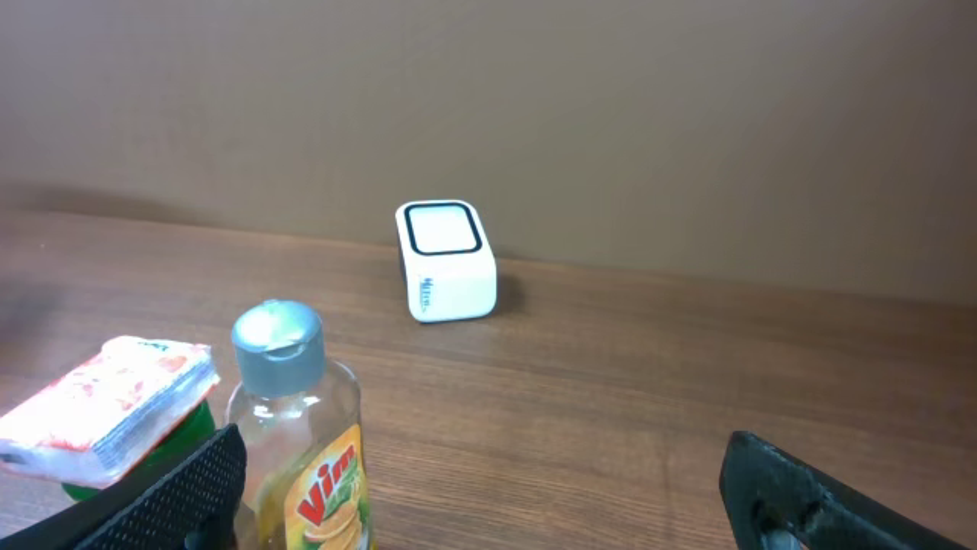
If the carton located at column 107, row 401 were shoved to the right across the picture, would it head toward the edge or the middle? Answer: the middle
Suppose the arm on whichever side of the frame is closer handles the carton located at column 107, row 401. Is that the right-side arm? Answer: no
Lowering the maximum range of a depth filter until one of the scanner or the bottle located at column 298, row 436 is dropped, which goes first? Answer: the scanner
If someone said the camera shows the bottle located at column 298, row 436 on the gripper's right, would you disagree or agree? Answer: disagree
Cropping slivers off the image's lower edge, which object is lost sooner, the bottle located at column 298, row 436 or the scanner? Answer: the bottle
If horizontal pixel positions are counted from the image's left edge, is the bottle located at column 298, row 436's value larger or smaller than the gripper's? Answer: smaller
